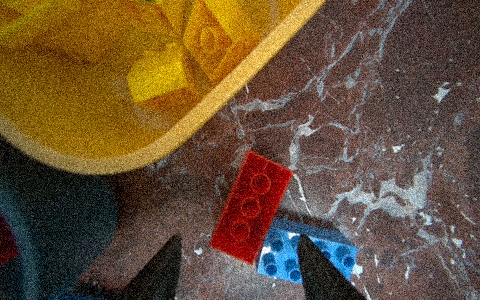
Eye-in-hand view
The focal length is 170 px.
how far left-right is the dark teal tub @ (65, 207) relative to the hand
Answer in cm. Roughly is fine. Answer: 9 centimeters left
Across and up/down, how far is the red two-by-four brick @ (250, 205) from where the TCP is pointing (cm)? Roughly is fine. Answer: 1 centimeter right, 1 centimeter up
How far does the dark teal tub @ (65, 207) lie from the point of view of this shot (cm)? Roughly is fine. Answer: 8 centimeters
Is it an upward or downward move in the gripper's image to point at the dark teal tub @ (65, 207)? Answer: up
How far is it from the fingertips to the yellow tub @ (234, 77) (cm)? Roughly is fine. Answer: 8 centimeters
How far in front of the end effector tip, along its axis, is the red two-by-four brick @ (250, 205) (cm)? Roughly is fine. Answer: 2 centimeters
